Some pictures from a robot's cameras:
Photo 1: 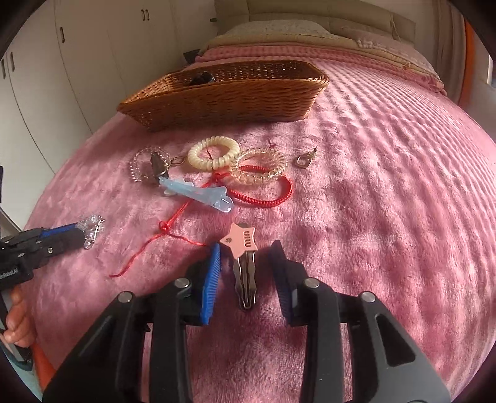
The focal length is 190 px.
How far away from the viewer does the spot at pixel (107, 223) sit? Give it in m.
Estimated at 0.147 meters.
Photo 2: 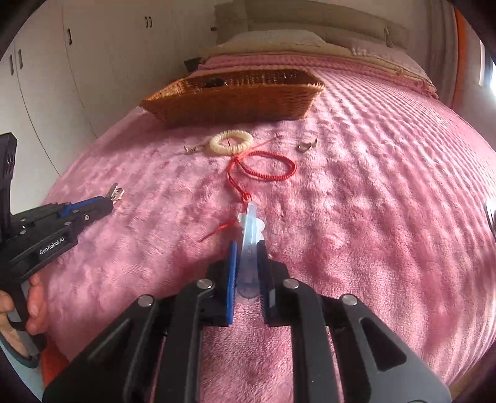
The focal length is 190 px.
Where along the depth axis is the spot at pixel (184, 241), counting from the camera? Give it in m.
It's about 0.141 meters away.
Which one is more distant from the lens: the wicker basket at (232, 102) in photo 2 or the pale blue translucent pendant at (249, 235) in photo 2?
The wicker basket, by depth.
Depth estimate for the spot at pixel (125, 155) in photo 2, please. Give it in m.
0.252 meters or so.
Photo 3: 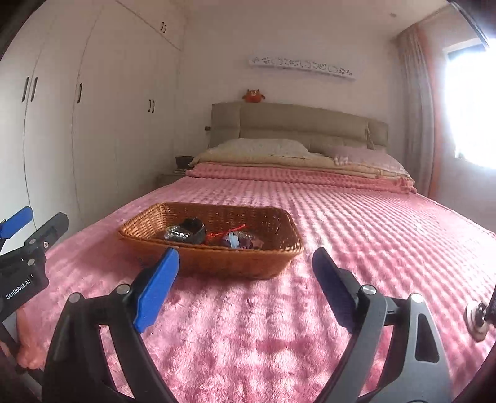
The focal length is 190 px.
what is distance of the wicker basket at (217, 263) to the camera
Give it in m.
0.249 meters from the camera.
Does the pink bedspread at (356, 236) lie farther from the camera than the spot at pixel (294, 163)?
No.
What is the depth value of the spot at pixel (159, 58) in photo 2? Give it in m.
Close to 1.247 meters.
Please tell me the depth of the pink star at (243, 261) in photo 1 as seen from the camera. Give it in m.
Somewhere near 0.111 meters.
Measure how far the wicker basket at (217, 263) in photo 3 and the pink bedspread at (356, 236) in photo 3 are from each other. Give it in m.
It comes to 0.344 meters.
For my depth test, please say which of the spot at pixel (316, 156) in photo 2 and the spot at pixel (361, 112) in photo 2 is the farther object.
I think the spot at pixel (361, 112) in photo 2.
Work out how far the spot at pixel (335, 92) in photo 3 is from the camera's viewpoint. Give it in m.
1.652 meters, roughly.
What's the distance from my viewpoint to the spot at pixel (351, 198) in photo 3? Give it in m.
It's about 0.747 meters away.
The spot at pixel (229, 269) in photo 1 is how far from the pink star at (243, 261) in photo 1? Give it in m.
roughly 0.012 meters
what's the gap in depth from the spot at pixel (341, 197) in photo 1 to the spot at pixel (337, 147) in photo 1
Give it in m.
My estimate is 0.041 meters.
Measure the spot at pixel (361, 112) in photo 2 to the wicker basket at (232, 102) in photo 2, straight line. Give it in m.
That's roughly 0.253 meters.
